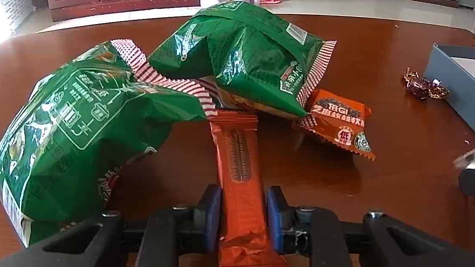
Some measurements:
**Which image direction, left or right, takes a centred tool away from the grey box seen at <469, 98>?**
Left

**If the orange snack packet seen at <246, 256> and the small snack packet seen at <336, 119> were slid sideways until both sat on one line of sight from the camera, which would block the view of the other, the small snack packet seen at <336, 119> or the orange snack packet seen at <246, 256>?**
The orange snack packet

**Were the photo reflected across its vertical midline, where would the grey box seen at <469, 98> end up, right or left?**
Left

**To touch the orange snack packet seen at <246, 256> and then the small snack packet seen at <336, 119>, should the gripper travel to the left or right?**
Right

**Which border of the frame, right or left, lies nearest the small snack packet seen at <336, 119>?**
Right

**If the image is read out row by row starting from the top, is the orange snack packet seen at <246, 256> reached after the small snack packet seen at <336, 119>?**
Yes

